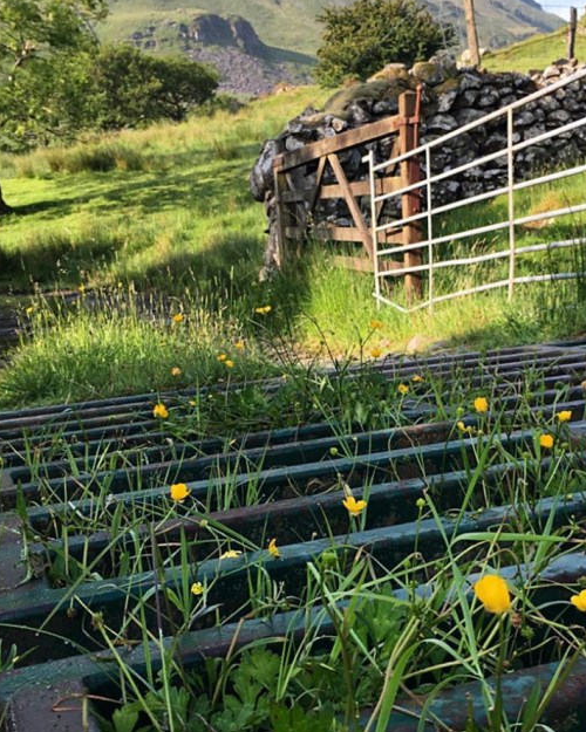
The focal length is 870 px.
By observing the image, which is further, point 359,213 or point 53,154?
point 53,154

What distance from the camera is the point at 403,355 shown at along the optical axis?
4460mm

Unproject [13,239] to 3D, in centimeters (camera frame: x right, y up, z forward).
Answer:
(-589, 267, 1864)

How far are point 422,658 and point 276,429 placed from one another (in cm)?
164

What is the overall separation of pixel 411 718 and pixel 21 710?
1.64 feet

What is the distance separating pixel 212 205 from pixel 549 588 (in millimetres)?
17772

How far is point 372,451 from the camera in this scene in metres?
2.45

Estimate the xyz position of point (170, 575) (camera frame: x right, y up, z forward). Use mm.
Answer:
(-216, -371, 1534)

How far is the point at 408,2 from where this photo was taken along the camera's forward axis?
3329 cm

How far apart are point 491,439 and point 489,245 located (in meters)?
8.24

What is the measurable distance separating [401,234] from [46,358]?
14.1 ft

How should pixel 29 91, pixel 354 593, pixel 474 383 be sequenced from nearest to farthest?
pixel 354 593 → pixel 474 383 → pixel 29 91

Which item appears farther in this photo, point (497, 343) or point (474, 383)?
point (497, 343)

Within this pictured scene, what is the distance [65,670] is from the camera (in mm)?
1237

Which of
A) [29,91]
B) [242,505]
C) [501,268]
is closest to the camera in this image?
[242,505]

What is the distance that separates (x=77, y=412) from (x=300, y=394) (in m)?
0.96

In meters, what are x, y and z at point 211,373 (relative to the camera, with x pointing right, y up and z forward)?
(-0.42, -0.04, 4.51)

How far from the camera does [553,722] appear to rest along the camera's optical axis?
1.02 meters

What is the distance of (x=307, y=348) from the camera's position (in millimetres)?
7100

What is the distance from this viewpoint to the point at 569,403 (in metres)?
2.62

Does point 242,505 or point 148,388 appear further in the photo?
point 148,388

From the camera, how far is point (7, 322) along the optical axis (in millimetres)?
11694

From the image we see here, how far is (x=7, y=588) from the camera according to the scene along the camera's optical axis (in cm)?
164
